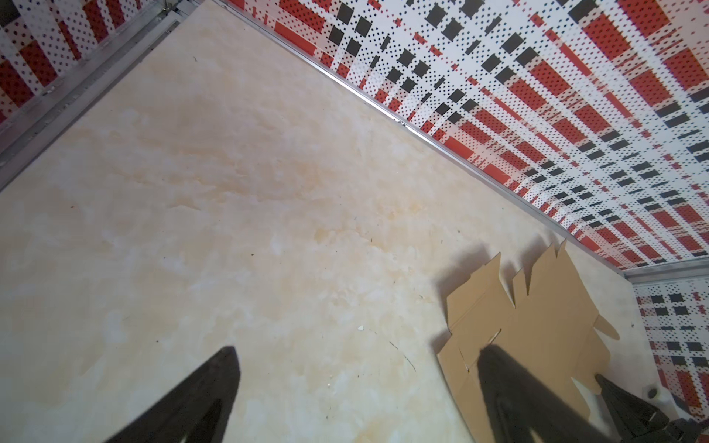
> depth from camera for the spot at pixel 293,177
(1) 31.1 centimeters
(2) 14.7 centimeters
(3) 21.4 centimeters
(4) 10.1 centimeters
1
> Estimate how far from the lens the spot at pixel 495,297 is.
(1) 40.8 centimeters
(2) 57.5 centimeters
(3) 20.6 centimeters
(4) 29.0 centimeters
1
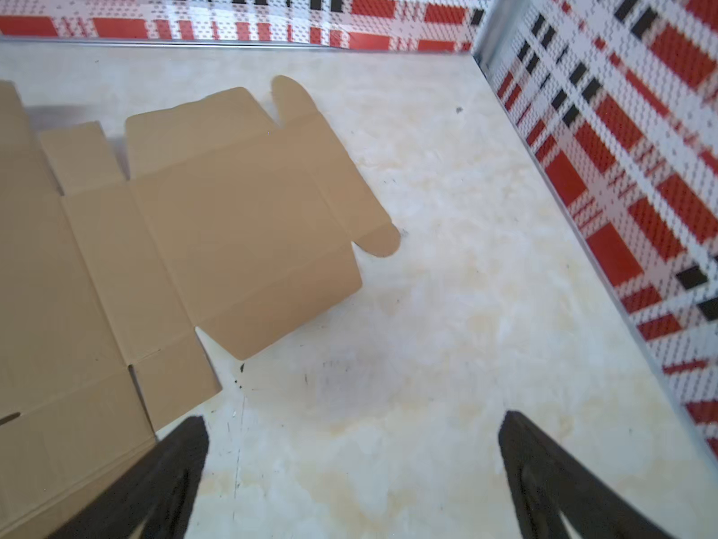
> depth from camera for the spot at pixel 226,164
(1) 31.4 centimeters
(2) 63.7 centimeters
1
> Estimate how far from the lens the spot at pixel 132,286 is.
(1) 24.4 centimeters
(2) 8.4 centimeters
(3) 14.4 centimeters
1
